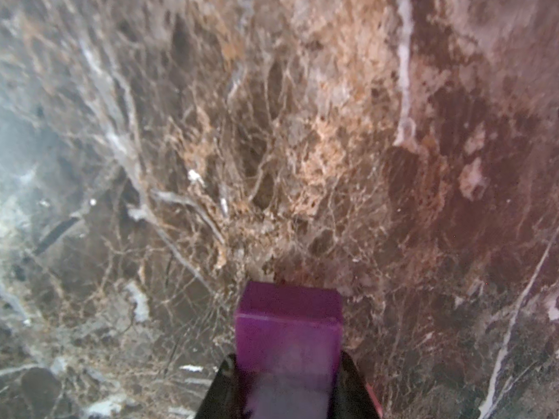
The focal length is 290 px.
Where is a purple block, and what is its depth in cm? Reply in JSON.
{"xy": [287, 318], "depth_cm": 7.5}
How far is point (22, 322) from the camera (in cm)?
9.1
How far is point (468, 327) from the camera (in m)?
0.14
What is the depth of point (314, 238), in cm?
10.5
